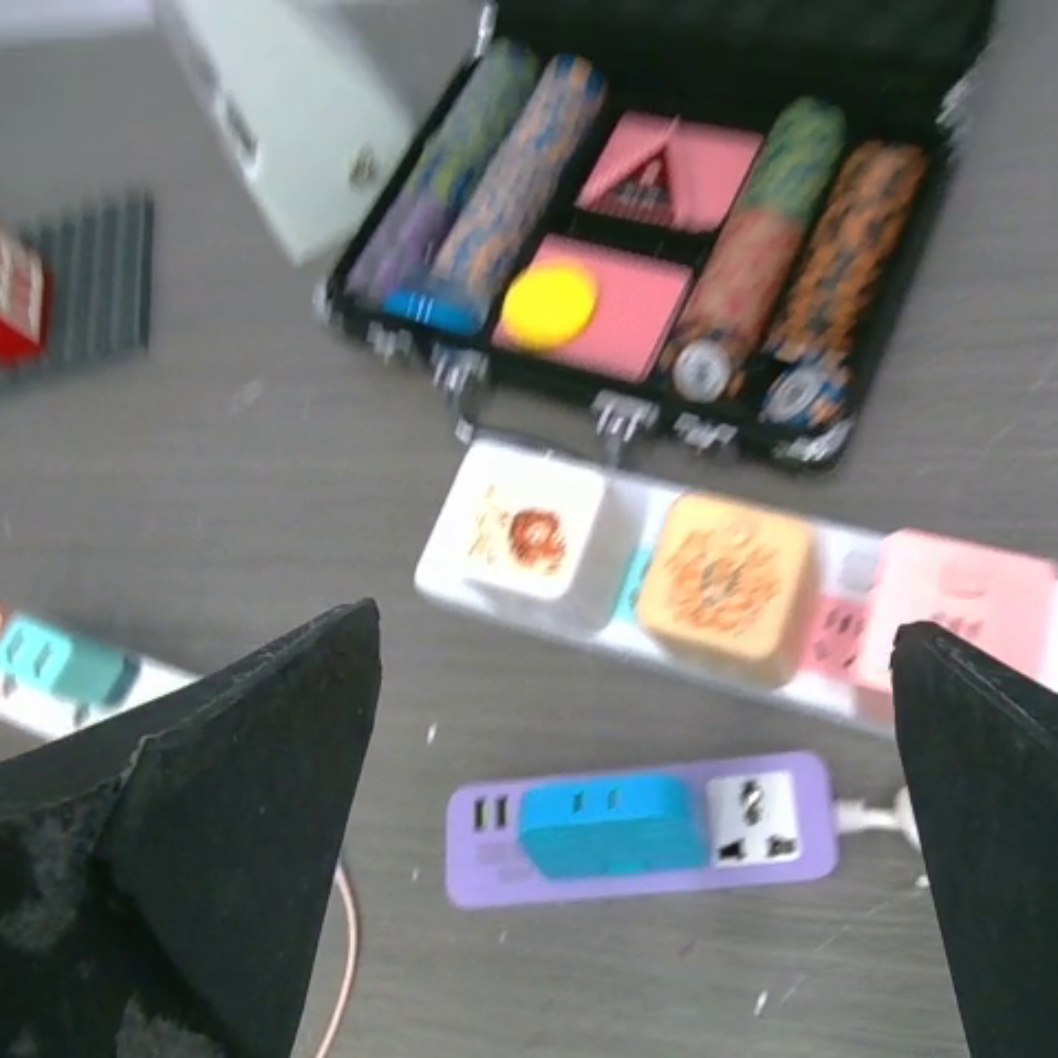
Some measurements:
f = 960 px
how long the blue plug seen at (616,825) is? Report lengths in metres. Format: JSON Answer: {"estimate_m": 0.064}
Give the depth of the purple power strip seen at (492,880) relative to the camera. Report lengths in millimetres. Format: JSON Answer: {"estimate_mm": 383}
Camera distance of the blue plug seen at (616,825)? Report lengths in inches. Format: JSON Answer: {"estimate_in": 12.9}
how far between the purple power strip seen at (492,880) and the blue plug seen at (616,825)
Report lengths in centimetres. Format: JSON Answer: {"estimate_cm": 8.5}
